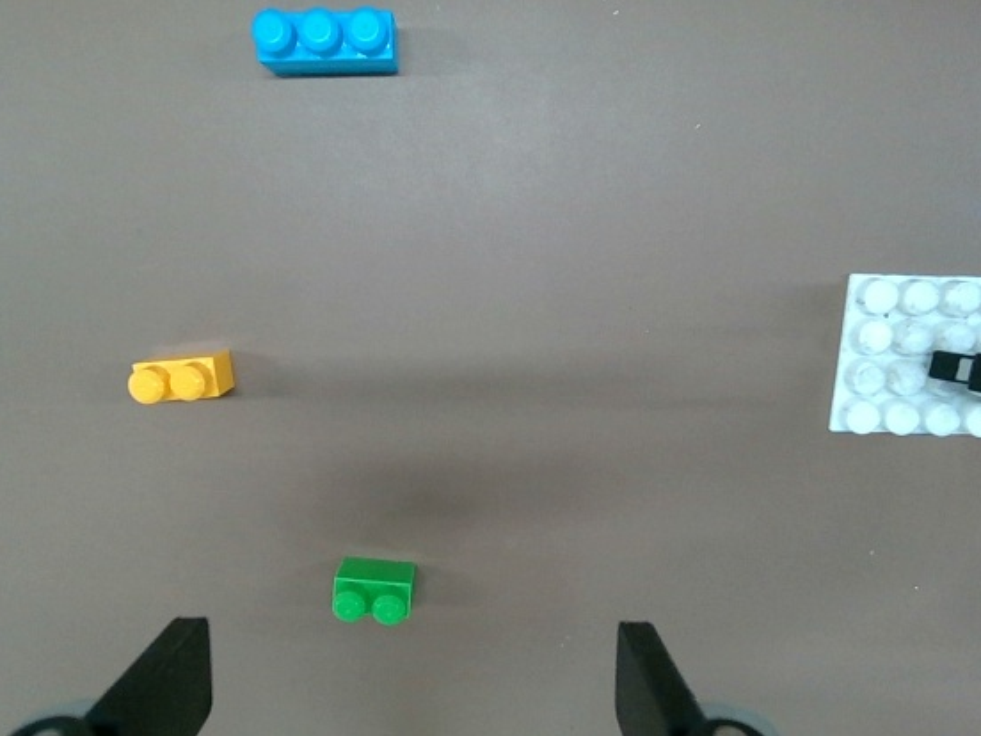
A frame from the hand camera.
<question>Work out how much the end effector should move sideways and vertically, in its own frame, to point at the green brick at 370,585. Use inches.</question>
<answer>2.5 inches to the left, 5.5 inches down</answer>
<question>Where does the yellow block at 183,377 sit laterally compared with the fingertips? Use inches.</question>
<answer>7.6 inches to the left</answer>
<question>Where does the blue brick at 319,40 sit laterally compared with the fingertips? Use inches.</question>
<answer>3.4 inches to the left</answer>
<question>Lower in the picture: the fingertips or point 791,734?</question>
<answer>point 791,734</answer>
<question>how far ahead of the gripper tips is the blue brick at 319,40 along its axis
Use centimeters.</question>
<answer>roughly 32.2 centimeters</answer>
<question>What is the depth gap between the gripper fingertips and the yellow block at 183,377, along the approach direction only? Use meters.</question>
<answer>roughly 0.346 meters</answer>
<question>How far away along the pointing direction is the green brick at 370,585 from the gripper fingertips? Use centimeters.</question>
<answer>roughly 37.9 centimeters</answer>
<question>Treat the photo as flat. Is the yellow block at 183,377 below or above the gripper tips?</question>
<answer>above</answer>
